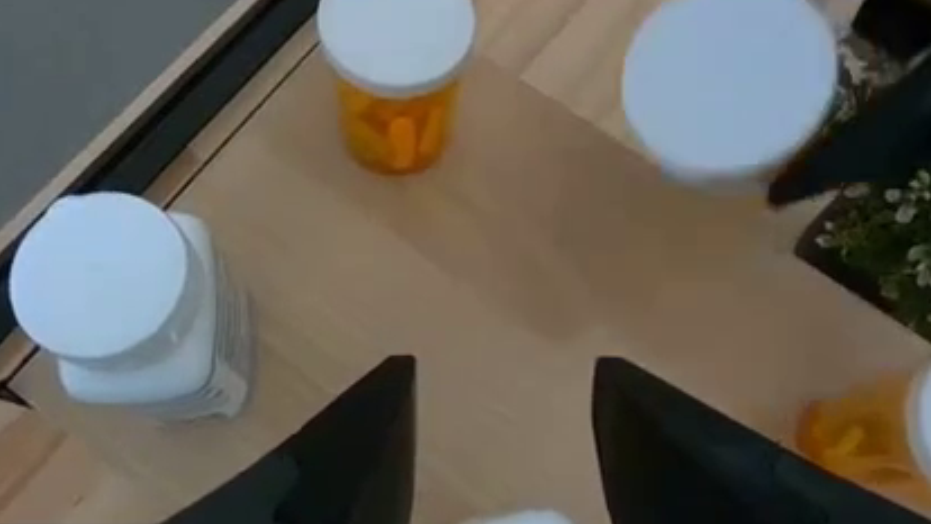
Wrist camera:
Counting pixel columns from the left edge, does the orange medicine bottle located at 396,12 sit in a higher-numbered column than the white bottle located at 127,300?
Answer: Yes
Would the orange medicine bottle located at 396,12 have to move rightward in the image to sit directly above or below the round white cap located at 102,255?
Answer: No
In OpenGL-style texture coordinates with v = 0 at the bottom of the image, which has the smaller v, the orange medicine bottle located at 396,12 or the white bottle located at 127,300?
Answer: The white bottle
